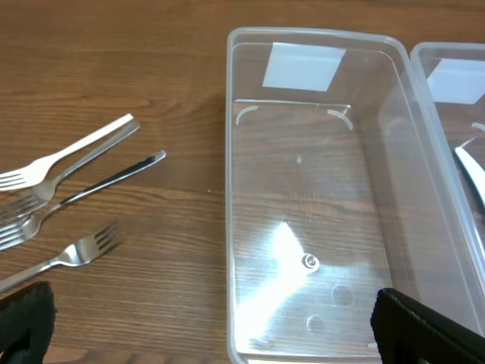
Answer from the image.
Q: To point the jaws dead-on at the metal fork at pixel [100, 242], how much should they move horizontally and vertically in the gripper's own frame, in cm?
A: left: 11 cm; down: 12 cm
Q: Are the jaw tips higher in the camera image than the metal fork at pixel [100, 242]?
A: no
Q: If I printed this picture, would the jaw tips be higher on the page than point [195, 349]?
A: yes
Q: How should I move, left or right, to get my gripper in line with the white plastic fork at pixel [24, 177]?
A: left
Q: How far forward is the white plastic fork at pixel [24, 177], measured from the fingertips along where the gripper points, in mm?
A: approximately 244 mm
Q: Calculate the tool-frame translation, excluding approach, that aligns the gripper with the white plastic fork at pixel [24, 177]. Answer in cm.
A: left: 20 cm; down: 8 cm
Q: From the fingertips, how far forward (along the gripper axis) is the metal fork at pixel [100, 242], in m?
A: approximately 0.19 m
